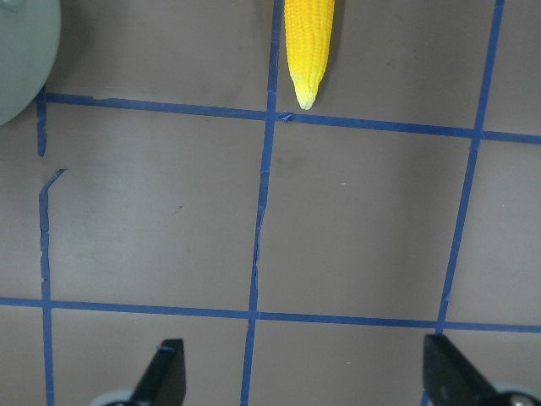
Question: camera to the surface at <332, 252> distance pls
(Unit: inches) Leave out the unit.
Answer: 18.3

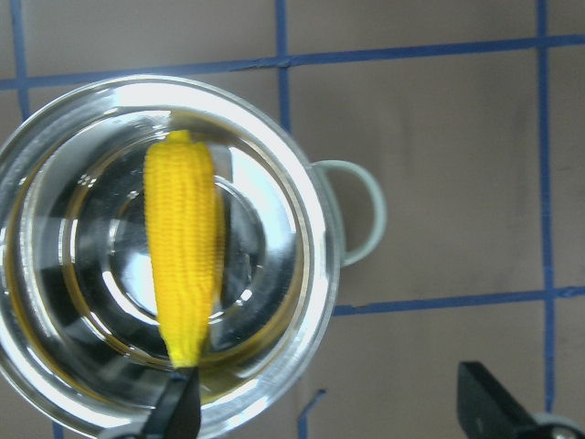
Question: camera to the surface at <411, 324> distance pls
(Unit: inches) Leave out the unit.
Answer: 16.0

